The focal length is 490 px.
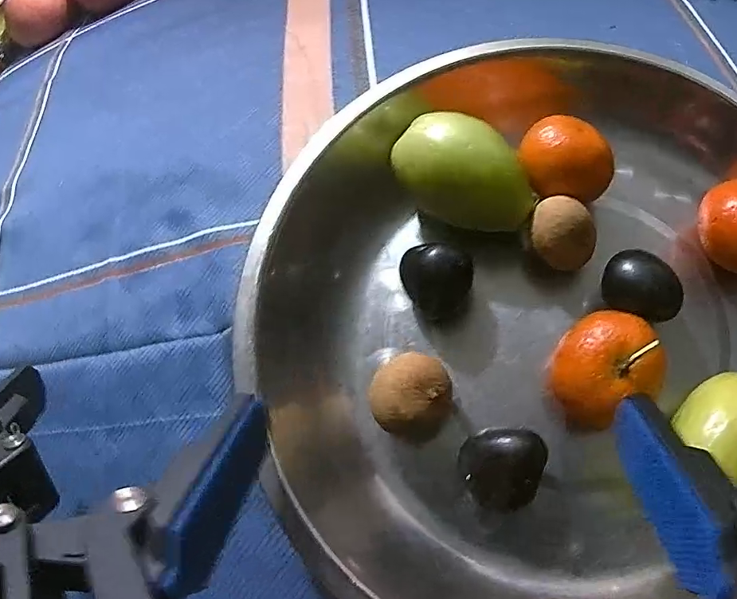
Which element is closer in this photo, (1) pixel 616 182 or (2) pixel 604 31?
(1) pixel 616 182

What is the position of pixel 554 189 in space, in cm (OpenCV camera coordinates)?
(6.4, -3.9, 15.9)

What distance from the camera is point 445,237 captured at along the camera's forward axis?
0.182m

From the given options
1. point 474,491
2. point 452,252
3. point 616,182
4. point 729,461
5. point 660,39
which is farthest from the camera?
point 660,39

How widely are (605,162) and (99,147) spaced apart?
25.5cm

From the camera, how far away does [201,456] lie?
3.41 inches

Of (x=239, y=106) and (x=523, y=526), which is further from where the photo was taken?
(x=239, y=106)

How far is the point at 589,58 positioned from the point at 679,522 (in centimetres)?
17.6

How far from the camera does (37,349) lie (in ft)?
0.651

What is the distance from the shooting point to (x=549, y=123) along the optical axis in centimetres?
16.0

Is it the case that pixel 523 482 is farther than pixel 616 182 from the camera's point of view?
No

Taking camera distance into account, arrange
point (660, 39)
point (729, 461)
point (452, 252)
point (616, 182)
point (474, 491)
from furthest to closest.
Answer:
point (660, 39) → point (616, 182) → point (452, 252) → point (474, 491) → point (729, 461)

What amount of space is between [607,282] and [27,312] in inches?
10.35

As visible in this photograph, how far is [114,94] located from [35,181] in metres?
0.072

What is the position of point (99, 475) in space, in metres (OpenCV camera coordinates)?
(-0.113, 0.073, 0.171)

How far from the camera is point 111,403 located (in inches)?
7.15

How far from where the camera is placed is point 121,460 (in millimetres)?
172

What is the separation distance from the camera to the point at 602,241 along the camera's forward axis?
0.557 ft

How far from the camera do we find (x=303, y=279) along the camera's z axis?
0.166 metres

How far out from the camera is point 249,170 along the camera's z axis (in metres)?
0.210

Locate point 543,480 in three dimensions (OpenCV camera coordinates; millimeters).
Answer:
(55, 60, 145)

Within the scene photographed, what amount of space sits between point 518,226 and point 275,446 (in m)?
0.108

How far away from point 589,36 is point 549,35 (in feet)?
0.075
